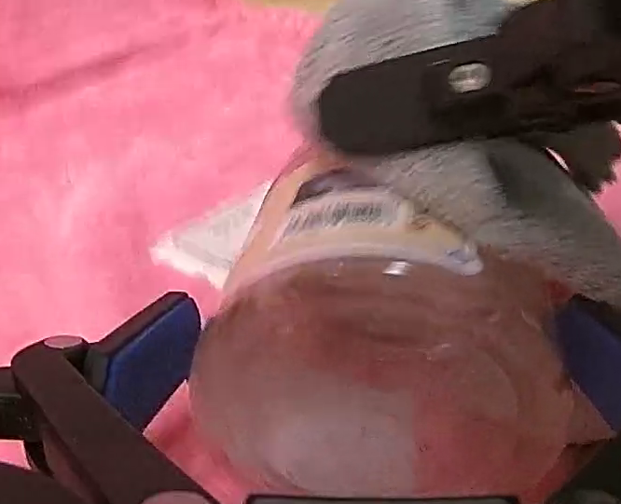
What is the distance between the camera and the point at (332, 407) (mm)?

Around 129 mm

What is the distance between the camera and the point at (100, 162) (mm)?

Around 351 mm

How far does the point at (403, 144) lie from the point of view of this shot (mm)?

Around 129 mm

